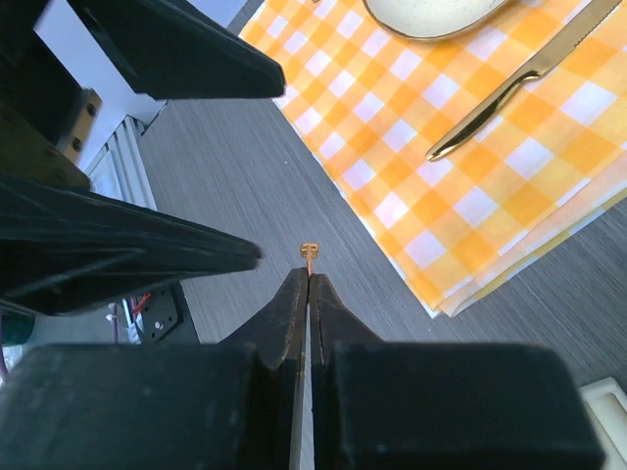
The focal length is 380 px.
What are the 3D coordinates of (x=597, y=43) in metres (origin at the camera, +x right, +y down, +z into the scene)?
(0.206, -0.140, 0.278)

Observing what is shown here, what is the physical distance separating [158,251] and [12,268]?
0.152 feet

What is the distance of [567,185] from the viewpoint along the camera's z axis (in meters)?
0.271

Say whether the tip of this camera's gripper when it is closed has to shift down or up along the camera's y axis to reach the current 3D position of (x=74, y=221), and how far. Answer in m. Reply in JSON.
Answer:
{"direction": "up", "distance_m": 0.021}

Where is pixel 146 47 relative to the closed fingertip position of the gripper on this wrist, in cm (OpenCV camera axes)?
(-6.7, -9.6, 0.9)

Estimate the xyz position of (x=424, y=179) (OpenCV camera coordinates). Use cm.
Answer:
(9.5, -4.8, 33.4)

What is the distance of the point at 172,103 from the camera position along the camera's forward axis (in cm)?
60.4

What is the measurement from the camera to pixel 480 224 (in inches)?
11.79

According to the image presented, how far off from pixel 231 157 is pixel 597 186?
1.274 ft

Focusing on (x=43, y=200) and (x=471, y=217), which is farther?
(x=471, y=217)

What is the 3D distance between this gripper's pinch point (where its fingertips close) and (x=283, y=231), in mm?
275

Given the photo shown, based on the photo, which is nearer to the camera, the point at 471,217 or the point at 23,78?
the point at 23,78

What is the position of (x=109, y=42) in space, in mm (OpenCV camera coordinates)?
(-86, -80, 158)

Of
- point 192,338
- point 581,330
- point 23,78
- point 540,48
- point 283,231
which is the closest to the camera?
point 23,78

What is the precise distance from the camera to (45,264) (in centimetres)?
12.1

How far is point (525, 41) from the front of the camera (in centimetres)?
30.7

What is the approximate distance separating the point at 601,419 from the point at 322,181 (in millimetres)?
293

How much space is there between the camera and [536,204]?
280 millimetres

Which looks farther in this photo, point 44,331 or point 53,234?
point 44,331

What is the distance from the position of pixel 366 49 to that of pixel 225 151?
0.219 m

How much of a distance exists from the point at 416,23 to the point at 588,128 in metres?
0.178

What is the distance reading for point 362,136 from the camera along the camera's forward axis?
378 mm

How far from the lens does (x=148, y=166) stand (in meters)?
0.609

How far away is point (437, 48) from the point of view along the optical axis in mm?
350

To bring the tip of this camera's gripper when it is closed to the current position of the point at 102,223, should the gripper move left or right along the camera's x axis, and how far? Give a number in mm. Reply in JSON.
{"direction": "left", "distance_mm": 56}

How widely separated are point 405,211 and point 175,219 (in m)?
0.249

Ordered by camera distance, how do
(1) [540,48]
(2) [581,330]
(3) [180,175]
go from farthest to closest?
(3) [180,175] → (1) [540,48] → (2) [581,330]
